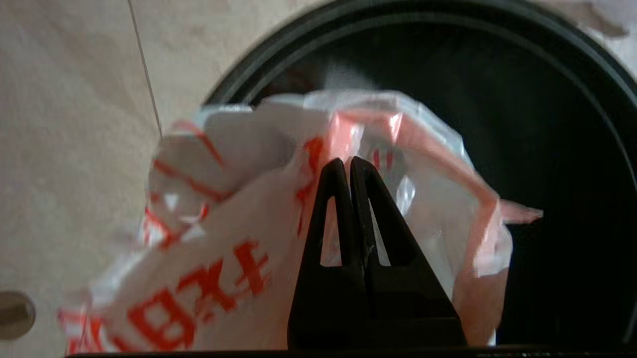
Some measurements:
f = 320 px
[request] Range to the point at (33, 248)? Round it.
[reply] 39 cm
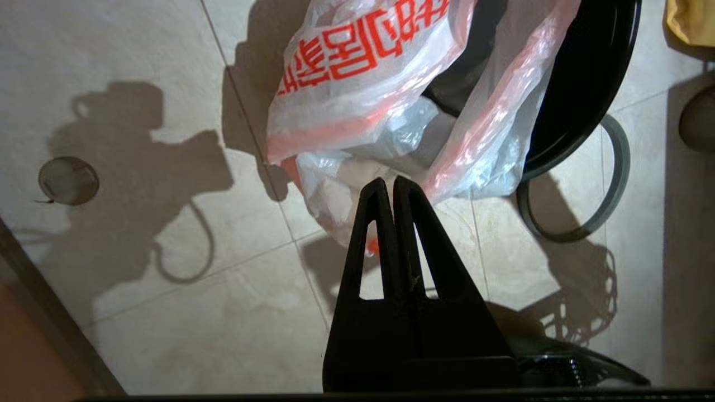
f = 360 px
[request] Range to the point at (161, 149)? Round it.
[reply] 46 cm
